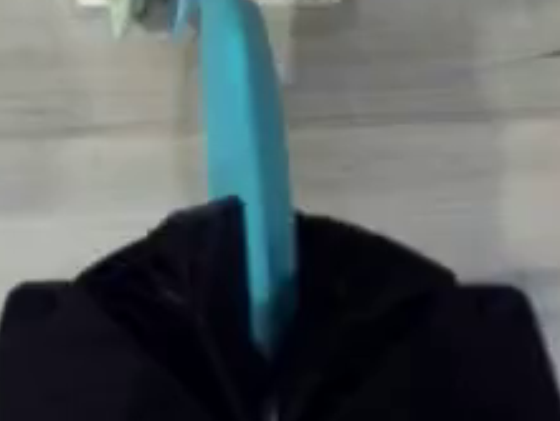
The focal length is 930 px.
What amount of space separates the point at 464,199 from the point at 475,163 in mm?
19

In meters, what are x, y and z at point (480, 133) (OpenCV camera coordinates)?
(0.101, -0.040, 0.471)

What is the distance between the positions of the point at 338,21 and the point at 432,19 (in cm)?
4.7

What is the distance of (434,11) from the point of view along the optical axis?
459 millimetres

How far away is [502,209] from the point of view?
0.479m

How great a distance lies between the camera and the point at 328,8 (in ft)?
1.493

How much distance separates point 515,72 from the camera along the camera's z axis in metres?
0.467

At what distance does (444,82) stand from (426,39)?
0.077 feet

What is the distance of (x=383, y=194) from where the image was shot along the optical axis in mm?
474

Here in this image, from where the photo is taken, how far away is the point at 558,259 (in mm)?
485

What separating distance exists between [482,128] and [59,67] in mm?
214

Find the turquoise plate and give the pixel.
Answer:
(244,135)

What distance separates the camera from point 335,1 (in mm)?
443

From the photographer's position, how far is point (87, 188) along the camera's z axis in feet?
1.524

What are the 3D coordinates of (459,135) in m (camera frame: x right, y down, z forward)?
(0.091, -0.038, 0.471)
